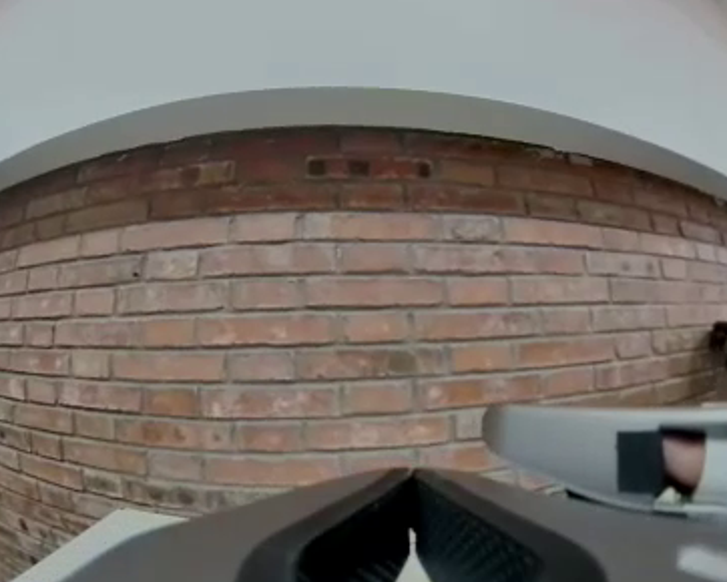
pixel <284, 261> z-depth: 50.0 cm.
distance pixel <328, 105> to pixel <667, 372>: 85.9 cm.
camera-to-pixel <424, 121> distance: 47.8 cm.
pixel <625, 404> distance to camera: 45.0 cm.
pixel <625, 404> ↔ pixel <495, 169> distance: 54.3 cm.
